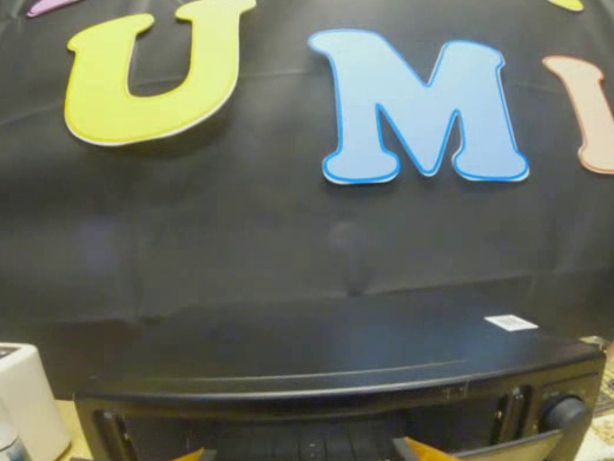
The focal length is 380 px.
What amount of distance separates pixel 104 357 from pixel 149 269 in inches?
7.51

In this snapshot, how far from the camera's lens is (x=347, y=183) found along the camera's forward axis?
563mm

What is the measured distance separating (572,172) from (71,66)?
0.95 meters

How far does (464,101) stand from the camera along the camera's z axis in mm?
586

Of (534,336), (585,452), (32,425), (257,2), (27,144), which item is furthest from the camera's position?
(257,2)

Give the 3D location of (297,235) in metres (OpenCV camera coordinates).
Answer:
(-0.014, 0.007, 0.557)

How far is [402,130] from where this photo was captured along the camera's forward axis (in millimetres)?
573

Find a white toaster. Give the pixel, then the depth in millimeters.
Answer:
[8, 421], 214 millimeters

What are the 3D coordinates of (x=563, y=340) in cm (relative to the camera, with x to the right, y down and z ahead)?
(18.7, 8.1, 21.6)

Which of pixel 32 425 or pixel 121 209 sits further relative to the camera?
pixel 121 209

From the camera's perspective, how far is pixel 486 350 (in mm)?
217

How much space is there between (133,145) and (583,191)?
79.3 cm

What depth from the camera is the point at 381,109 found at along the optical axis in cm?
57.6

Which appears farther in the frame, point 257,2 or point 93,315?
point 257,2

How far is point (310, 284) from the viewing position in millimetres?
552

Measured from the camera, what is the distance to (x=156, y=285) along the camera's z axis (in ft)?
1.75

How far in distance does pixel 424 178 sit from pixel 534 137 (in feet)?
0.84

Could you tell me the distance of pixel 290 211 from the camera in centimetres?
55.8
